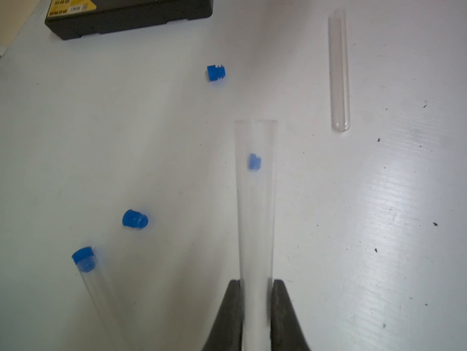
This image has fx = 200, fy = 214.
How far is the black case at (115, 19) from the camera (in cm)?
28.9
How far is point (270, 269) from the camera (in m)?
0.19
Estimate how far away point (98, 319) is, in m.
0.19
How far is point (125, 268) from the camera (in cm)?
20.2
